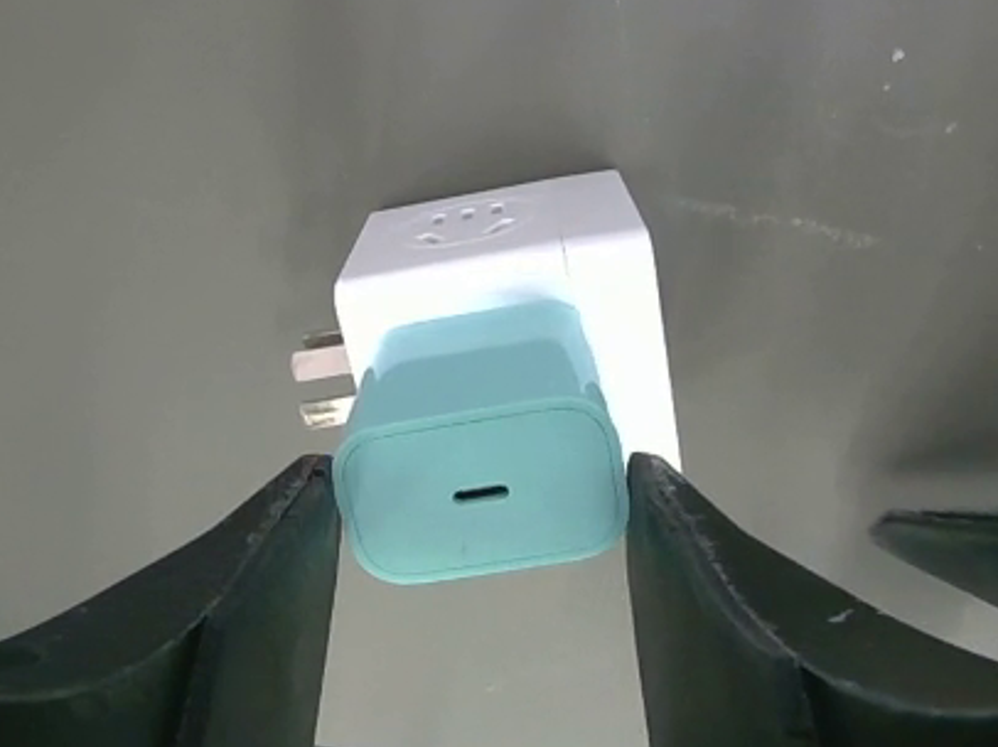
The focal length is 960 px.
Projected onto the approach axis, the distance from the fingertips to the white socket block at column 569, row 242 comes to 4.5 centimetres.
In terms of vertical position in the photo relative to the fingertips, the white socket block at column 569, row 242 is further up.
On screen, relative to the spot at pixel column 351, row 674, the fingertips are higher.
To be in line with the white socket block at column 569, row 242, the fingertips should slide 1.6 centimetres to the right.
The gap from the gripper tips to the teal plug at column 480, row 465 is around 1.2 centimetres.
